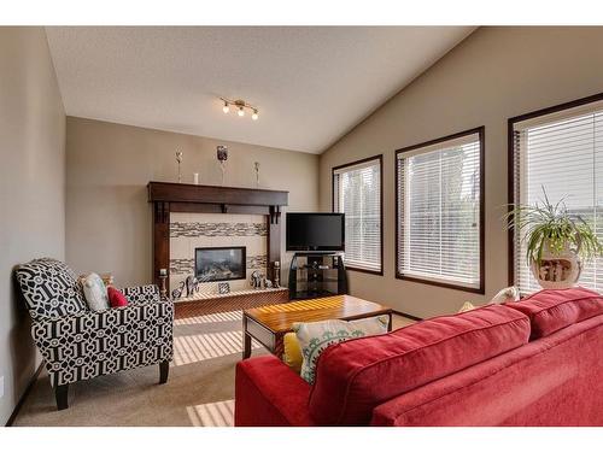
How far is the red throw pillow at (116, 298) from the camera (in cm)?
249.8
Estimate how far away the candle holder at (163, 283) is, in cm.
427.0
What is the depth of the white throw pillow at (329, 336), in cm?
125.1
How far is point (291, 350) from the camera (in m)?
1.358
